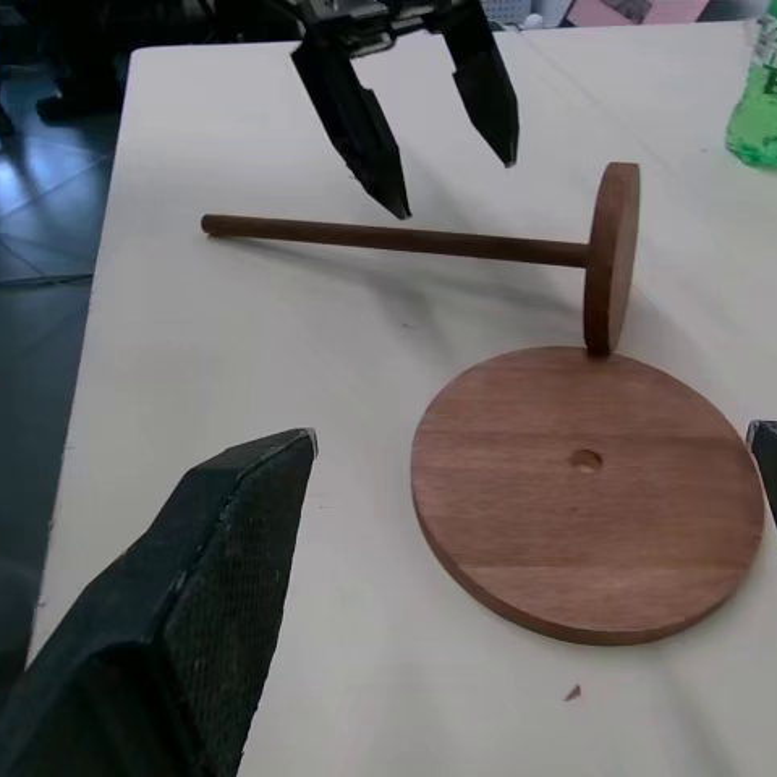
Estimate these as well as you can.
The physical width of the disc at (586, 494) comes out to 14 cm.
